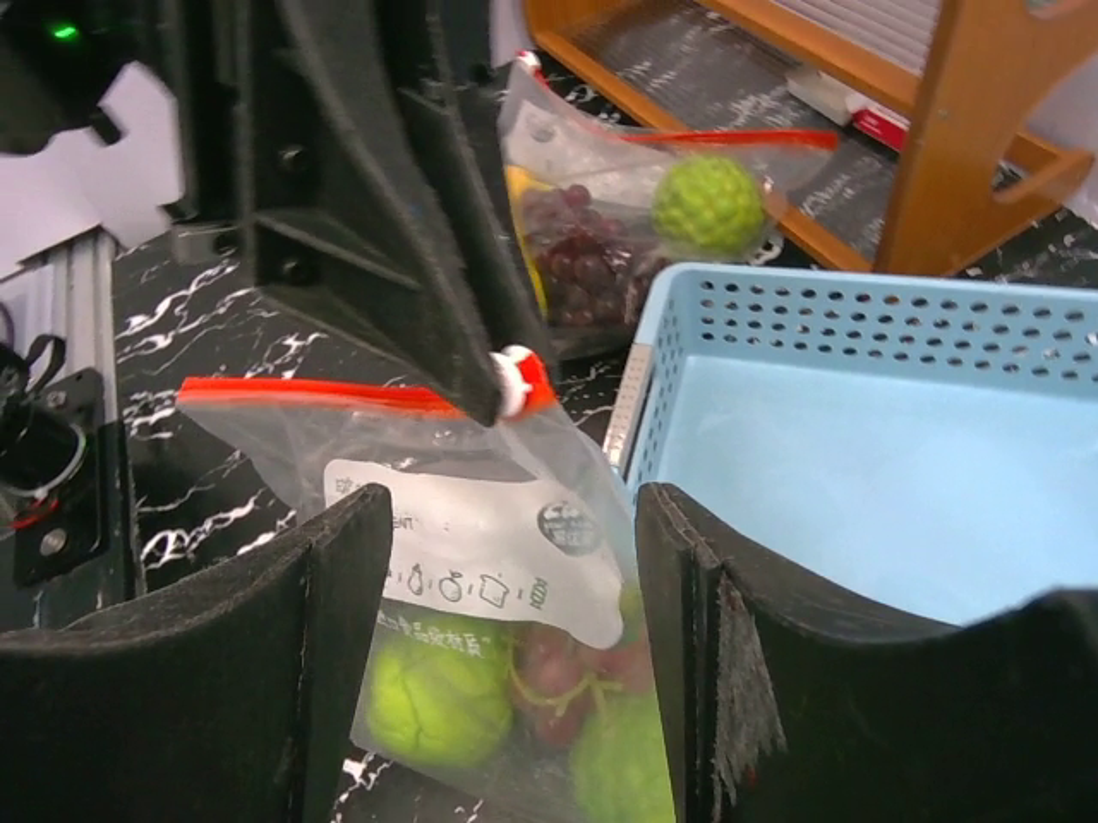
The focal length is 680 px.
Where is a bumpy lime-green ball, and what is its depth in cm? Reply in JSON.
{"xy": [707, 204], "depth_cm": 45.6}
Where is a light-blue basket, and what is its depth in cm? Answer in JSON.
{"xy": [889, 429], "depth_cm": 41.3}
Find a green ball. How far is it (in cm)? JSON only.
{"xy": [440, 712], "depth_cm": 27.8}
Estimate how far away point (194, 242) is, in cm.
17.3
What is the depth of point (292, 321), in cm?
58.0
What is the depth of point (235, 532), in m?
0.477
